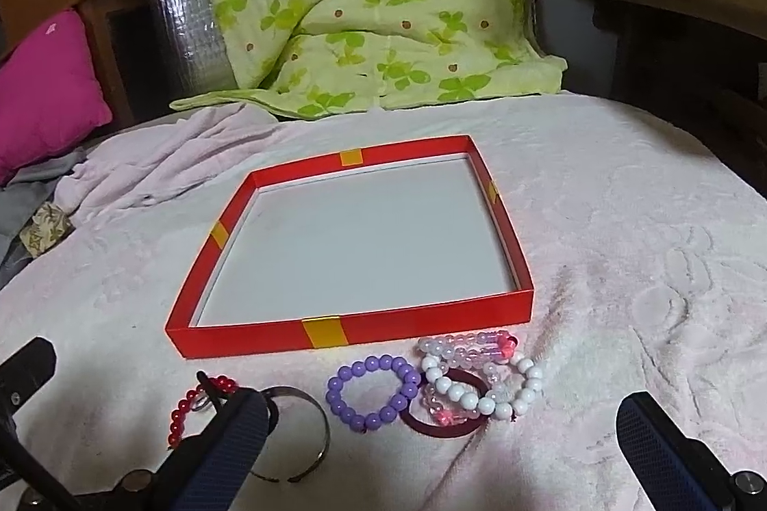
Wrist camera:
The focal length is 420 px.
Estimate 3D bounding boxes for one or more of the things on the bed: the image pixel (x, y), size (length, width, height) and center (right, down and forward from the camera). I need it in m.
- purple bead bracelet: [409, 377], [0.052, 0.052, 0.016], [-0.008, 0.081, 0.245] m

